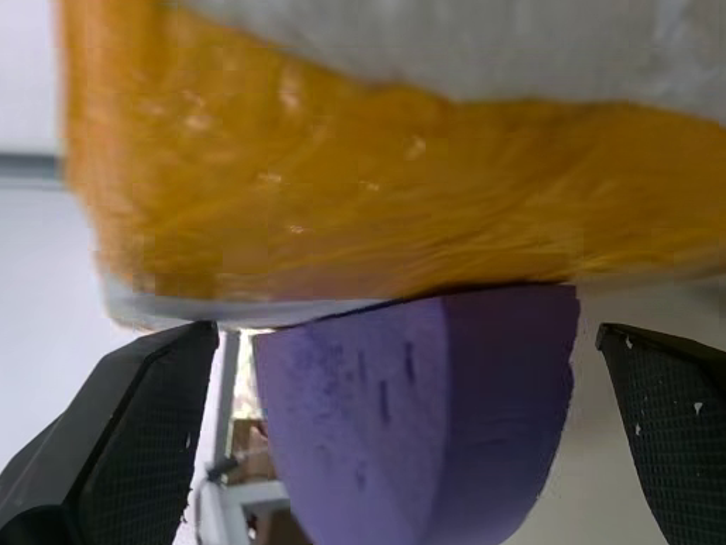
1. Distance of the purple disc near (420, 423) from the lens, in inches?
Around 3.3 inches.
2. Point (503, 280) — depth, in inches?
Around 3.1 inches.
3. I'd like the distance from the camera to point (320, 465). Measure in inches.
Around 4.6 inches.
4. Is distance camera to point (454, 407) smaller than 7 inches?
Yes.
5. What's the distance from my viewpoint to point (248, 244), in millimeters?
Around 64 millimeters.
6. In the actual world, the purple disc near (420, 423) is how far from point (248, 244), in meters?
Around 0.039 meters.
